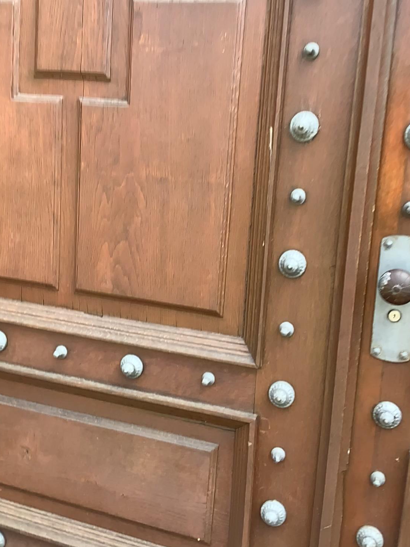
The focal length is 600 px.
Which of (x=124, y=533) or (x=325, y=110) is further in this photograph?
(x=124, y=533)

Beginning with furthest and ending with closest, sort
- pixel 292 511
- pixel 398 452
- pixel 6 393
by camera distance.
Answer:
pixel 6 393 > pixel 292 511 > pixel 398 452

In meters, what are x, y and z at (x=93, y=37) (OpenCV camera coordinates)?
(-0.27, -0.57, 1.41)

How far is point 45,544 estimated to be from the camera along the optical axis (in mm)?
1710

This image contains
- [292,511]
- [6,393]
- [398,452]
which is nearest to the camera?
[398,452]

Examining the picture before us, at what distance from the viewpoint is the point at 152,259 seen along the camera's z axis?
1469mm

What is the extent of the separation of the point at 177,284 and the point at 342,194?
1.48 feet

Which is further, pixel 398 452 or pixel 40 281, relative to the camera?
pixel 40 281

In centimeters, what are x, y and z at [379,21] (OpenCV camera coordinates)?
(36, -52, 121)

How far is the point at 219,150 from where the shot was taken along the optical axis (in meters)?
1.37

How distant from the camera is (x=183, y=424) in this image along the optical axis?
1.53 m

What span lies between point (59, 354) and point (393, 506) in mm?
888

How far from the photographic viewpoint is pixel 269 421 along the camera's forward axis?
4.70 feet

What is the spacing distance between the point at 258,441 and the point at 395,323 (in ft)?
1.42

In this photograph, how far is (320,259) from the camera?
1.33 metres

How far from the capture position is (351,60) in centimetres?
124

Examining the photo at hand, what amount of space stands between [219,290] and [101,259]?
1.04 ft

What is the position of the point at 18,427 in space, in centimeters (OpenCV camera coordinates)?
(-52, 43, 169)

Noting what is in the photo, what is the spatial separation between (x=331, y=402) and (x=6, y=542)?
3.43 ft

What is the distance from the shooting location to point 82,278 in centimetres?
154

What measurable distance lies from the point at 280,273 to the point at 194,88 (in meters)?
0.47

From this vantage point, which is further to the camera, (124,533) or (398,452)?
(124,533)

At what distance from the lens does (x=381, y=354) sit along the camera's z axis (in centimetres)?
133
